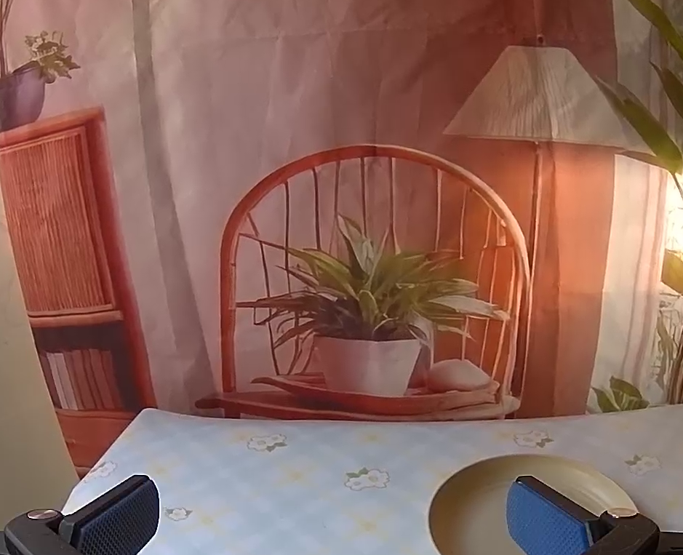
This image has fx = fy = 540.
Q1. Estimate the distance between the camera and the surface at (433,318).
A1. The surface at (433,318) lies at roughly 69.7 centimetres from the camera.

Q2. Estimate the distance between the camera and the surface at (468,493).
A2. The surface at (468,493) lies at roughly 47.1 centimetres from the camera.

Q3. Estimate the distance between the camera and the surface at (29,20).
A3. The surface at (29,20) lies at roughly 60.5 centimetres from the camera.

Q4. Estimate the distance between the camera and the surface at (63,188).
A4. The surface at (63,188) lies at roughly 67.1 centimetres from the camera.

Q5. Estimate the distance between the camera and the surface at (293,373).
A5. The surface at (293,373) lies at roughly 74.3 centimetres from the camera.

